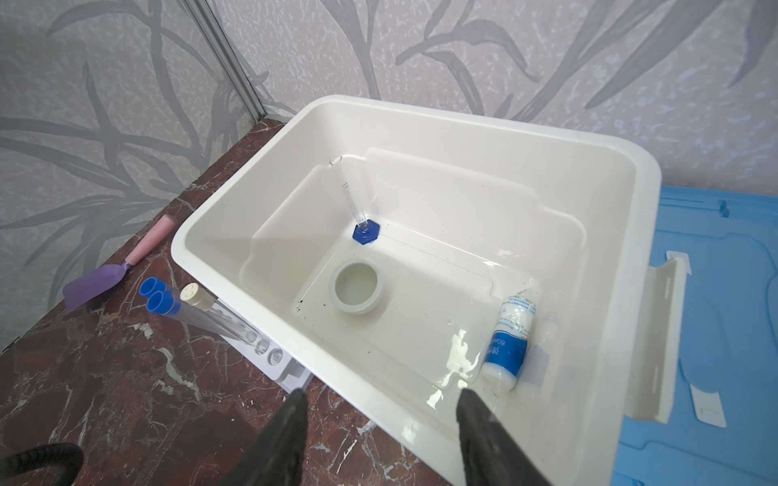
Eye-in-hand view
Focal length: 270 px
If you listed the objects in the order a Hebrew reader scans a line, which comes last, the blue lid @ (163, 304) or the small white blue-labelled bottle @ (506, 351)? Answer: the blue lid
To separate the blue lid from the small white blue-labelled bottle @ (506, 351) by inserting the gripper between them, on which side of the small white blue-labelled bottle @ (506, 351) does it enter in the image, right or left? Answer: left
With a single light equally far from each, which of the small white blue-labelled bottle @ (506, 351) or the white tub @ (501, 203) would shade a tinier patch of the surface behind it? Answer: the small white blue-labelled bottle
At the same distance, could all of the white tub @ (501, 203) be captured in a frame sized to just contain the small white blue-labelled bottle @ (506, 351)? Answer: no
